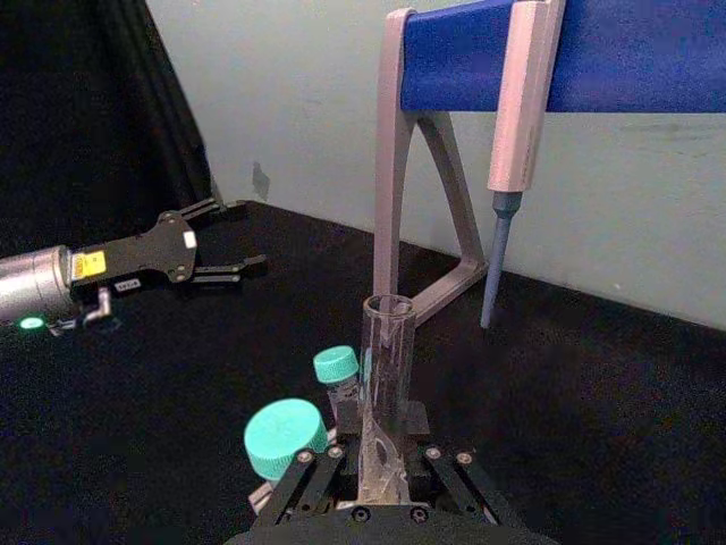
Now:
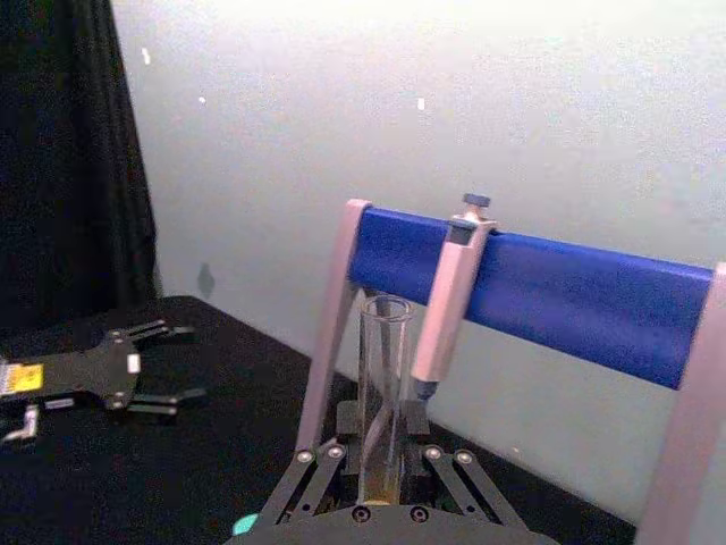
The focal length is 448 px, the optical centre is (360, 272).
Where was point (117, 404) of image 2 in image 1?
[180, 277]
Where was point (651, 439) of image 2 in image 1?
out of view
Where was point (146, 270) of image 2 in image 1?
[203, 184]
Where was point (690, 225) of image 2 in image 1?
out of view
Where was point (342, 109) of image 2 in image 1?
out of view
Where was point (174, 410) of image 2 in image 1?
[237, 278]
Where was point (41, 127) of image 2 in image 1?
[68, 47]
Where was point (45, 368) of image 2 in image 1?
[107, 253]
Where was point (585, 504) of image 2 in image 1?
[708, 333]
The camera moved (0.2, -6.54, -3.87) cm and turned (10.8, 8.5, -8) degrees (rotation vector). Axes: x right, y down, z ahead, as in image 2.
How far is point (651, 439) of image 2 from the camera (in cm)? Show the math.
Same point in image 1: out of view, so can't triangulate
Estimated depth: about 38.2 cm
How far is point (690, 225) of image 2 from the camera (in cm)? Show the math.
Same point in image 1: out of view, so can't triangulate
Estimated depth: about 32.9 cm
